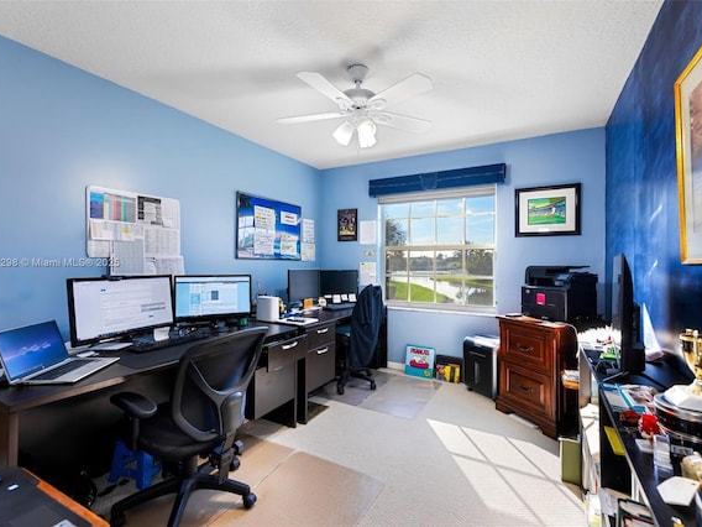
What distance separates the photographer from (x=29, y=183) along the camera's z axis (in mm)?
1914

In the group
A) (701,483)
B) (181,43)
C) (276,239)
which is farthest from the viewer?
(276,239)

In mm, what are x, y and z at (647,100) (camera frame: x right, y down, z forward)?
(1663, -912, 1774)

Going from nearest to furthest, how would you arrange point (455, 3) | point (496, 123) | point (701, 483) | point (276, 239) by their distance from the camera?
point (701, 483) < point (455, 3) < point (496, 123) < point (276, 239)

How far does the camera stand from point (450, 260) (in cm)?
379

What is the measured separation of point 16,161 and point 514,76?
3.11m

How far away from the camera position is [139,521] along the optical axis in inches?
65.6

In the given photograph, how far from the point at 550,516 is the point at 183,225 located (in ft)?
10.3

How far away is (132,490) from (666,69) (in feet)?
11.9

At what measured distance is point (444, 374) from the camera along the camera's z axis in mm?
3554

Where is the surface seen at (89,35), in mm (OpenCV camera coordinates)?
(-1453, -1268, 1819)

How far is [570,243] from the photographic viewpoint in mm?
3072

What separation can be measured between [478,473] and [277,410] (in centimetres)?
159

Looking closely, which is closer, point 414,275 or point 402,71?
point 402,71

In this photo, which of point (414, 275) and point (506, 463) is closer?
point (506, 463)

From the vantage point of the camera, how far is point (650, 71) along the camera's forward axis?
1.72m

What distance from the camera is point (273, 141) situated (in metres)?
3.42

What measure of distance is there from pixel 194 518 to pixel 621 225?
3341mm

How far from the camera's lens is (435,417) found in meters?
2.73

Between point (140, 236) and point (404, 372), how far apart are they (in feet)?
9.87

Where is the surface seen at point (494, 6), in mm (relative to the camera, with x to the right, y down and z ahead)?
(706, -1257, 1564)

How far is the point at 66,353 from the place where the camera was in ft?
5.55
